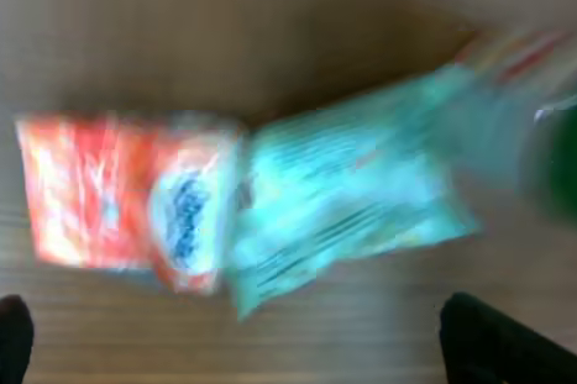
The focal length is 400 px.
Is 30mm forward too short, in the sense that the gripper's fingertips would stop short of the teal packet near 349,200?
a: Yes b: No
a
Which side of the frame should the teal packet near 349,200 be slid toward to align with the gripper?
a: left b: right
a
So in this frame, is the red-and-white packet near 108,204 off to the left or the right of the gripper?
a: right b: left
b
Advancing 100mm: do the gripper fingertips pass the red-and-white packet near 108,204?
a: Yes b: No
a
